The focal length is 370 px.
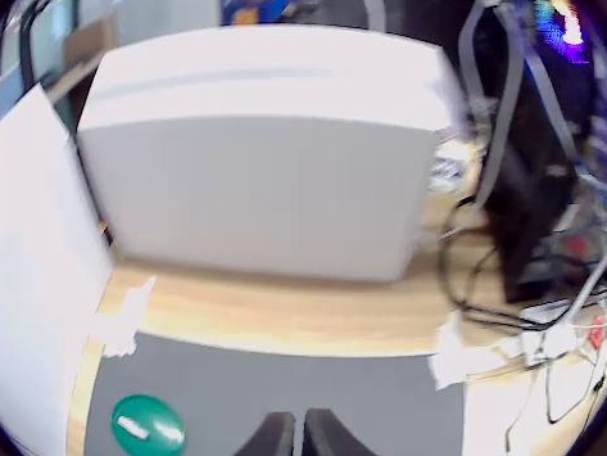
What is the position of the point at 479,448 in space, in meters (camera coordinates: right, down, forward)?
(0.183, 0.229, 0.232)

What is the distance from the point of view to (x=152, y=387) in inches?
11.97

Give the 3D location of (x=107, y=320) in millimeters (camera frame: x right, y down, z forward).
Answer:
(-235, 113, 360)

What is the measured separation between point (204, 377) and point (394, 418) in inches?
7.51

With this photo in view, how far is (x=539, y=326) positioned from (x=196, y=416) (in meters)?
0.40

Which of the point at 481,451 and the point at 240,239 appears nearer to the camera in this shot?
the point at 481,451

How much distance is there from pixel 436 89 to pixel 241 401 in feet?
1.10

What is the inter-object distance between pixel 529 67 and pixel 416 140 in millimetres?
156

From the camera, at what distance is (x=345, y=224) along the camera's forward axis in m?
0.34

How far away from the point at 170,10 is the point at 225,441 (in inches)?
161.18

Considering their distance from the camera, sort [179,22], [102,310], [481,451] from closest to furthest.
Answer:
[481,451] < [102,310] < [179,22]

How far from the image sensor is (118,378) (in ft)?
1.00

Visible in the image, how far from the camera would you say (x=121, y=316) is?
0.36 m

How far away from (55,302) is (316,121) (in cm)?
31.5

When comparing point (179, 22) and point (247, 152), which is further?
point (179, 22)

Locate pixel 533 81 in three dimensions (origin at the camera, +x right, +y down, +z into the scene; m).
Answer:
(0.215, -0.134, 0.226)

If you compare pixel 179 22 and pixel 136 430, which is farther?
pixel 179 22

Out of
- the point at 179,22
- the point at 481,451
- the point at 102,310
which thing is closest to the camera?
the point at 481,451

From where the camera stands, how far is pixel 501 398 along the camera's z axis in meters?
0.27

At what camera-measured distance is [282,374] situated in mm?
326

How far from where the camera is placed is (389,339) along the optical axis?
0.35 meters

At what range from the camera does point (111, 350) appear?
330 mm

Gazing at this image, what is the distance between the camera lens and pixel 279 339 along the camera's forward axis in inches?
14.01
